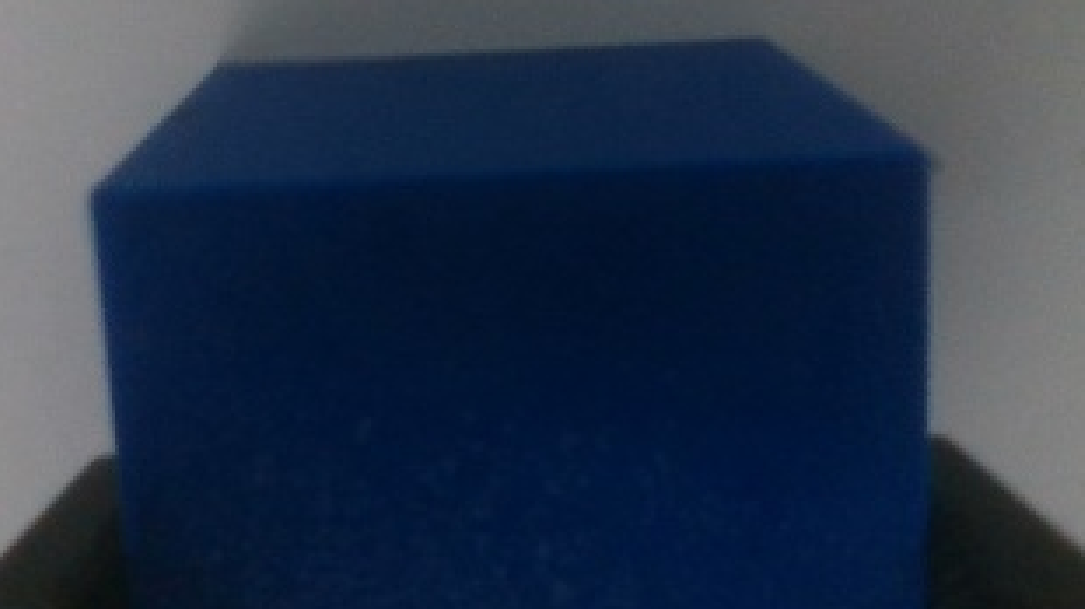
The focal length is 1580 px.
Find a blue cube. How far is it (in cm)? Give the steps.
Location: (519, 281)
Edges: (117, 425), (925, 425)
Apparent size = 925 - 117 = 808 px
Physical size ≈ 5.0 cm
Distance from the camera = focal length × physical size / apparent size = 1580 × 5.0 / 808 = 9.8 cm
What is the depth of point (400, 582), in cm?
9.9
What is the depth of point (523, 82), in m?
0.128
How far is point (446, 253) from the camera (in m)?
0.097
